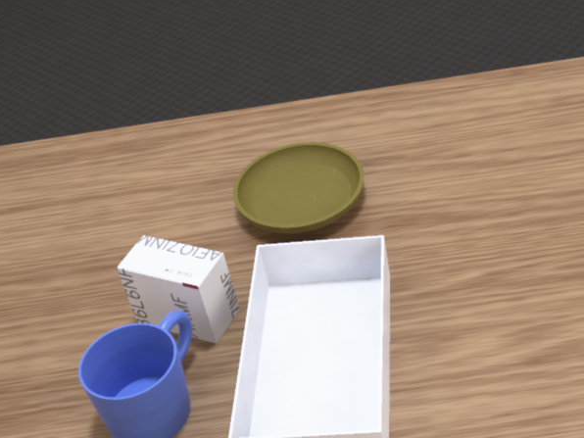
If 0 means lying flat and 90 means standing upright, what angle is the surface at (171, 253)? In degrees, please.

0 deg

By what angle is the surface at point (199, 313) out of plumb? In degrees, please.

0 deg

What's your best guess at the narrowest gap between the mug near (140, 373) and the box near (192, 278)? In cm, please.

0.8 cm

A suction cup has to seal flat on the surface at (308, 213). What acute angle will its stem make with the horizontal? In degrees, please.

90 deg

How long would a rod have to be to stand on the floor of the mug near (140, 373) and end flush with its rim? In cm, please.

5.5 cm

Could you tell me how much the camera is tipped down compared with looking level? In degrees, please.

40 deg

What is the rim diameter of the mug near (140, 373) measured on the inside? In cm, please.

6.8 cm

